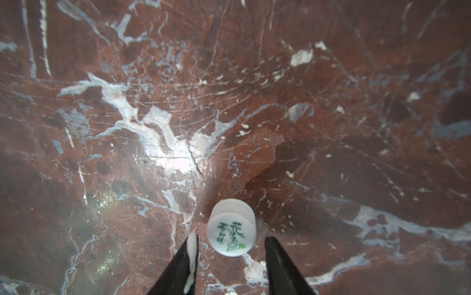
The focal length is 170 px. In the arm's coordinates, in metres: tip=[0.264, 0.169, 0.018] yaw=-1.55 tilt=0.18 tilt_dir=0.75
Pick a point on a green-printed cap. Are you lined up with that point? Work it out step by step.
Green-printed cap: at (230, 233)
Where the gripper would land: (231, 243)
Offset right in the picture ≈ 0.000 m
Offset up in the picture ≈ 0.006 m
Picture right, in the arm's axes = (cos(yaw), sin(yaw)) = (cos(-1.55), sin(-1.55)) = (0.021, -1.000)
Picture up, in the arm's axes = (-sin(yaw), cos(yaw)) = (1.000, 0.021)
Move = offset right * picture right + offset up * picture up = 0.000 * (0.021, -1.000) + 0.006 * (1.000, 0.021) = (0.006, 0.000) m
New position = tip + move = (0.264, 0.169) + (0.006, 0.000) = (0.270, 0.169) m
Distance to move = sqrt(0.006^2 + 0.000^2) = 0.006 m
Lined up (within 0.02 m)? 0.006 < 0.02, so yes
